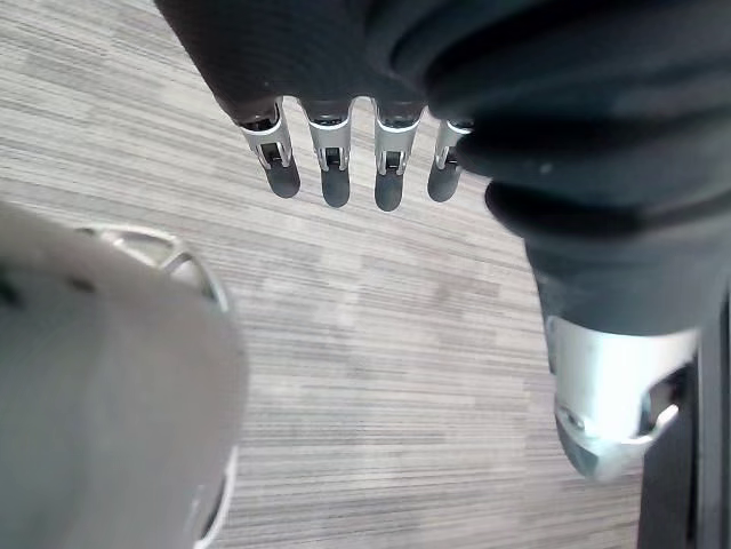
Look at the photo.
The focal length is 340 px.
### Is the spot at <575, 350> in excess of 4 cm from the lens?
1) No
2) Yes
2)

### Can you tell if the spot at <487, 89> is more than 10 cm away from the camera?
1) No
2) Yes
1)

### What's the range from the camera to the spot at <392, 307>?
1) 15.7 cm
2) 61.5 cm
3) 31.1 cm
4) 121.7 cm
2)

### Between the spot at <481, 445> and the spot at <362, 464>, how far is it?
1) 25.3 cm
2) 5.9 cm
3) 12.2 cm
4) 52.2 cm
1)

### How far is the spot at <134, 446> from me, looking through this camera?
1) 6.3 cm
2) 9.9 cm
3) 15.6 cm
3)

### For this image, is the spot at <362, 464> less than 91 cm away from the camera?
1) Yes
2) No
1)

### What's the camera's distance to the spot at <481, 445>?
1) 47.9 cm
2) 68.8 cm
3) 98.7 cm
2)

